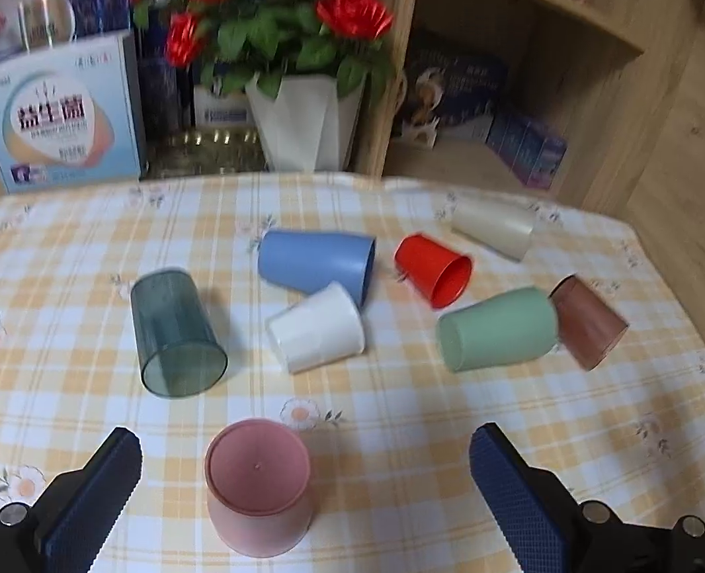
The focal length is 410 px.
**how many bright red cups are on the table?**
just one

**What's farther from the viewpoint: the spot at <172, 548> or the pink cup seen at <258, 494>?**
spot at <172, 548>

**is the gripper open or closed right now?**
it's open

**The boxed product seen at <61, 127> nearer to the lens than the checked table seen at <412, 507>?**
no

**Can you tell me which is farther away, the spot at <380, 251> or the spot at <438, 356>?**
spot at <380, 251>

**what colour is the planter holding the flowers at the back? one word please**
white

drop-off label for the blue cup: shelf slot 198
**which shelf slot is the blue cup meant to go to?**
slot 198

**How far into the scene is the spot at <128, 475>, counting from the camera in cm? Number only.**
9.1

